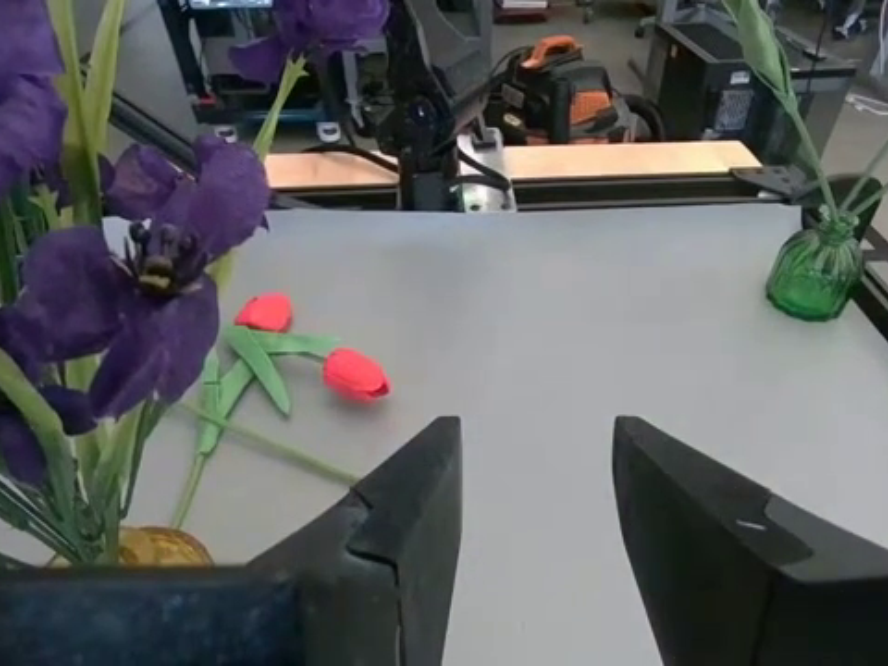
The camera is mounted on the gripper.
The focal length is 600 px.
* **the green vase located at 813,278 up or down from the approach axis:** down
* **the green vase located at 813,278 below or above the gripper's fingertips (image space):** above
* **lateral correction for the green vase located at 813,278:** right
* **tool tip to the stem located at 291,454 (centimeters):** 31.4
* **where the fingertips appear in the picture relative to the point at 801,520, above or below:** above
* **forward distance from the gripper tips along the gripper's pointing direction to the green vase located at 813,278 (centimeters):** 36.5
